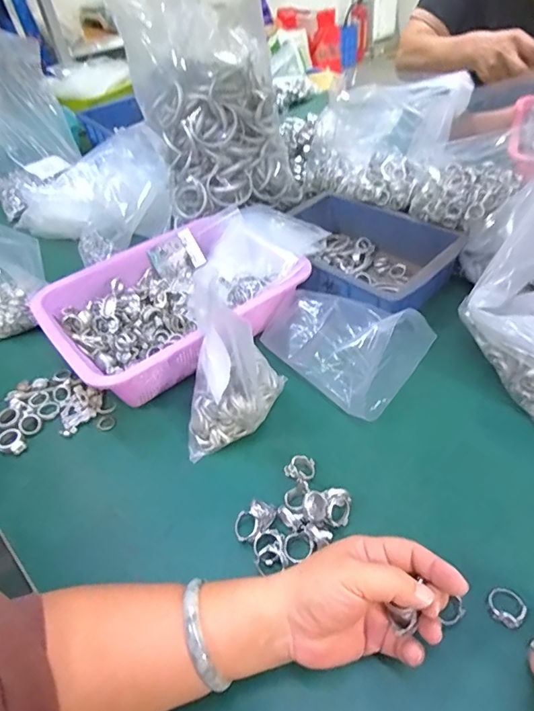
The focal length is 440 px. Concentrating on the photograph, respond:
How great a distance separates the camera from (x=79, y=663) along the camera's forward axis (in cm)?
27.6

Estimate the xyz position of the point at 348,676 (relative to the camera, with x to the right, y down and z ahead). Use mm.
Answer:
(58, 228, 313)

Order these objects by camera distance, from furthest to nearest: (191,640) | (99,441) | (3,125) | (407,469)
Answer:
(3,125) > (99,441) > (407,469) > (191,640)

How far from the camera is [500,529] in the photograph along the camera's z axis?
1.245ft

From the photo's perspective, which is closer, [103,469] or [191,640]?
[191,640]

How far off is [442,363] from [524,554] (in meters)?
0.211

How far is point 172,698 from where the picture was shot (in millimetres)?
286

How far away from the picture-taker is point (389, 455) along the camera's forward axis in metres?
0.444

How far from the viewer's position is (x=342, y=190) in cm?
69.8

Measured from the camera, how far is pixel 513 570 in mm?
355

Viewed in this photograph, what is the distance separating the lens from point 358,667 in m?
0.316

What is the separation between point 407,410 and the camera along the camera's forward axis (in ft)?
1.563

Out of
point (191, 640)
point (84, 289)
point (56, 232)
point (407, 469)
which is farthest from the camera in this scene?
point (56, 232)

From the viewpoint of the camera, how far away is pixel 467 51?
0.797 metres

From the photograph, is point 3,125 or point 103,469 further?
point 3,125

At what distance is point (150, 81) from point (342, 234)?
1.196 ft

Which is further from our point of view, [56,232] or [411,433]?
[56,232]

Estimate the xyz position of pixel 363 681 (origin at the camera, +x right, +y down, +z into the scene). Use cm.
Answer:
(6.8, 23.0, 31.0)

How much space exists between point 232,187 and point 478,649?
0.635 meters

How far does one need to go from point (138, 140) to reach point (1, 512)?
2.356 ft

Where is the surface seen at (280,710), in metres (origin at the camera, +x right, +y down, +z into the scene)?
(0.009, 0.242, 0.299)

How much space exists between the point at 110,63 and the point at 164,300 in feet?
3.902

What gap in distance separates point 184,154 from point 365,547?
0.593m
